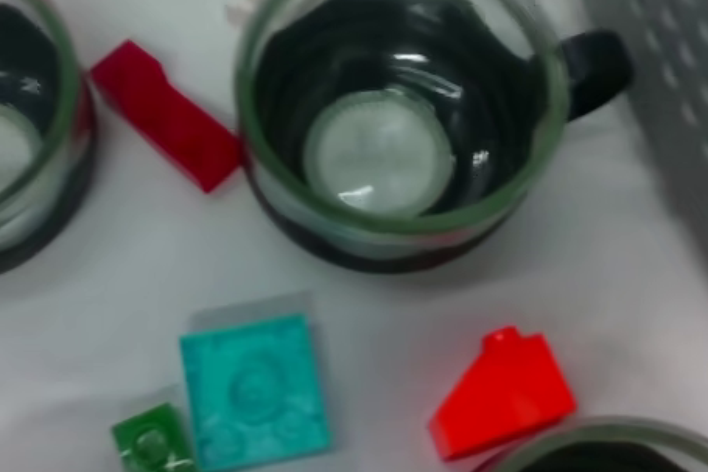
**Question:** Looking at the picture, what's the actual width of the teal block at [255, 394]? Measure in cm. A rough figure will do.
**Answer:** 3 centimetres

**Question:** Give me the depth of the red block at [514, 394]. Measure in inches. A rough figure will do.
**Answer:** 9 inches

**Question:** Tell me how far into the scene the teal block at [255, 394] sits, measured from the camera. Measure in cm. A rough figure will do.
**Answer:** 24 centimetres

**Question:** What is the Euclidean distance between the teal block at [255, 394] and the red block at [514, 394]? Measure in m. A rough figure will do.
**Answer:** 0.06 metres

